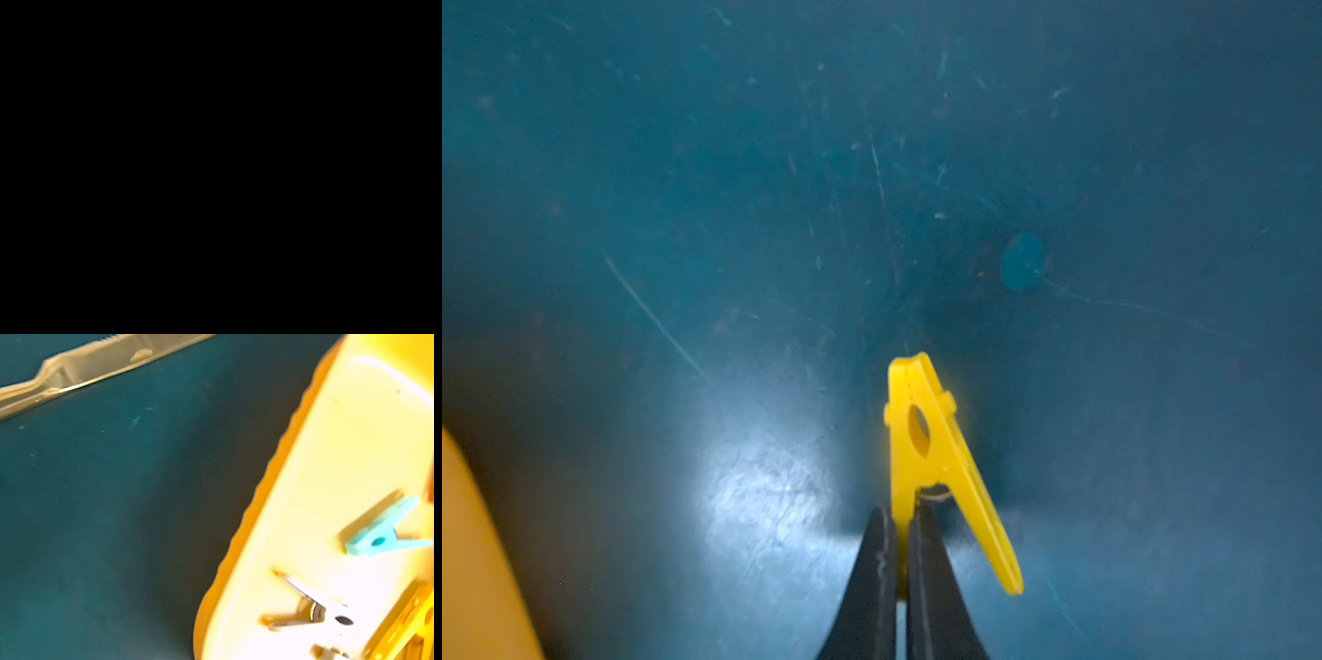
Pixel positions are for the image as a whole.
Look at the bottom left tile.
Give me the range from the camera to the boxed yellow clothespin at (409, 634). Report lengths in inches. The depth is 9.6 inches.
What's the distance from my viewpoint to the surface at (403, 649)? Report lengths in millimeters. The depth is 253 millimeters.
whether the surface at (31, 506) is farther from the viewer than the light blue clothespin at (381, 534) No
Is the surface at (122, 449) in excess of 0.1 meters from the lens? Yes
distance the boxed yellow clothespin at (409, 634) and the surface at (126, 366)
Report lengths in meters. Close to 0.218 meters.
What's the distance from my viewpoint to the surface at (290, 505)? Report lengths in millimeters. I'd estimate 238 millimeters.
